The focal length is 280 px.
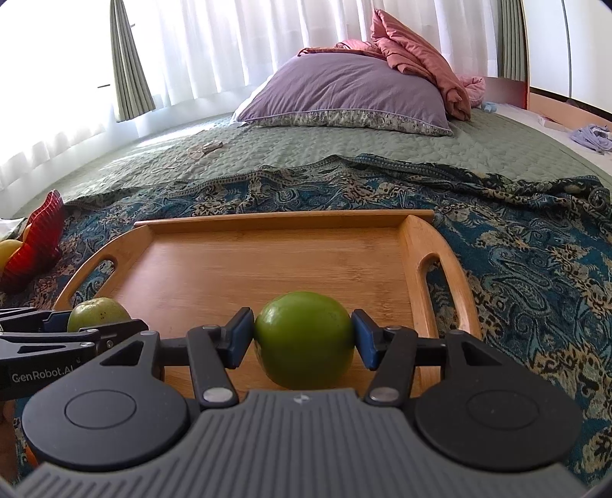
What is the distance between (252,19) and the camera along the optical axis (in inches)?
46.23

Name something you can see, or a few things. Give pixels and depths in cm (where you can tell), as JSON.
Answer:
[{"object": "red bowl", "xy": [39, 241]}, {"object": "brighter green round fruit", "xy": [303, 339], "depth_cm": 11.4}]

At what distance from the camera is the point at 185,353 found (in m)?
0.085

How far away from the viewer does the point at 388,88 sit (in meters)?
0.691

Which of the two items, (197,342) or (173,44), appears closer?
(197,342)

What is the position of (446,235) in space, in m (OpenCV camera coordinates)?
(0.150, -0.009, 0.270)

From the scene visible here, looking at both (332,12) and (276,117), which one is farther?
(332,12)

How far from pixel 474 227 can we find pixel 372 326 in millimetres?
242

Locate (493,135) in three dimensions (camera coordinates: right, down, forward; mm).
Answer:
(529, -299, 619)

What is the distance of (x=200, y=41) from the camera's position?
1.244m

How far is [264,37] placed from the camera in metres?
1.239

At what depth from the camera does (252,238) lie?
31.0 cm

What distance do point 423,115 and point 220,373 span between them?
2.527 feet

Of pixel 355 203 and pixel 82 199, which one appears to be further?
pixel 82 199

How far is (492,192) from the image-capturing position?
324mm

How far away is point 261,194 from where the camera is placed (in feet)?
1.344

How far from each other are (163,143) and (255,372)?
1.193 metres

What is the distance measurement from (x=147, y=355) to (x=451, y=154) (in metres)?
0.612
